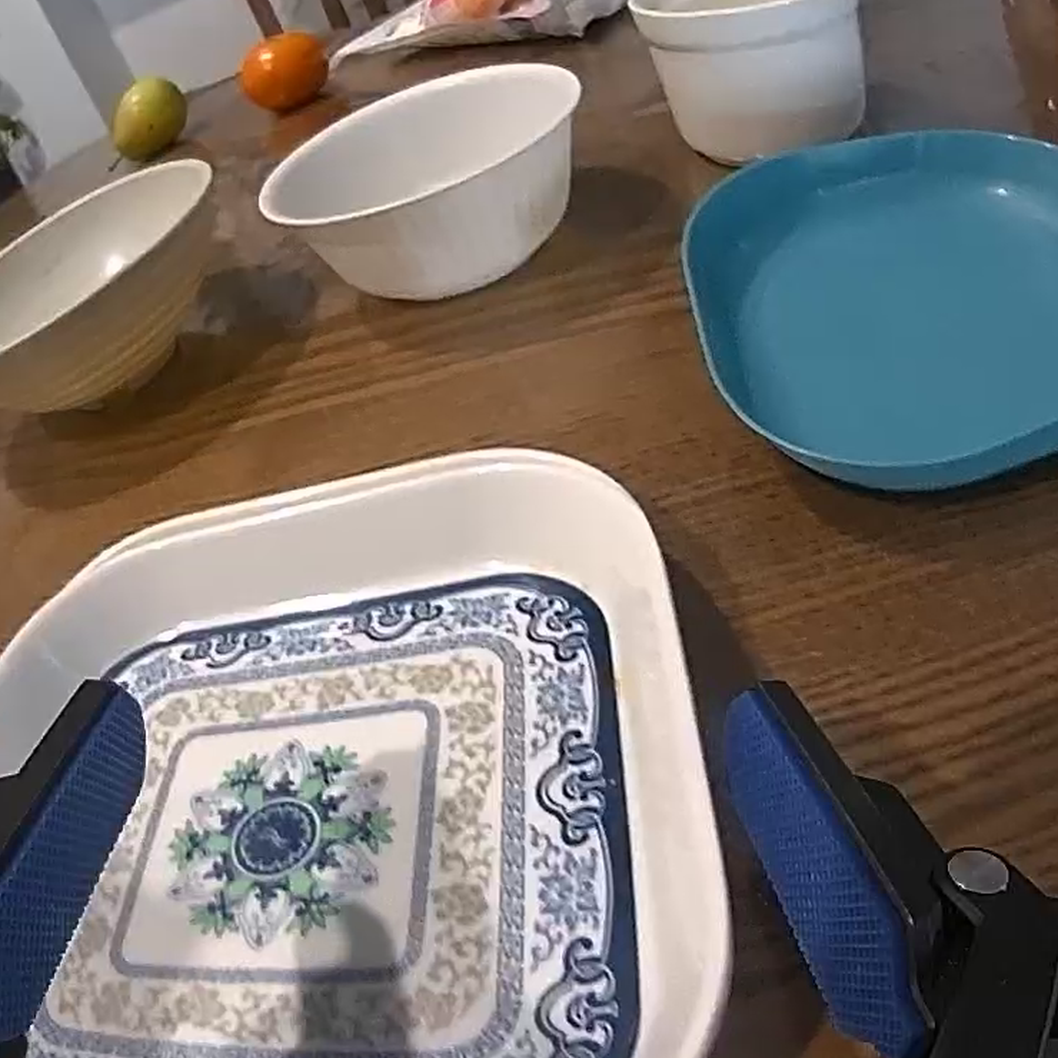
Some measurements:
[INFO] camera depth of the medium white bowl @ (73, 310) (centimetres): 26
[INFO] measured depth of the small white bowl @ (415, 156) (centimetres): 33
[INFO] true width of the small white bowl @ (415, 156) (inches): 3
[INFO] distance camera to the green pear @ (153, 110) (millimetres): 597
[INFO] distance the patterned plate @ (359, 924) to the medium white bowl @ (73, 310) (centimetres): 21
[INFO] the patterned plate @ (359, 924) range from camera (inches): 5
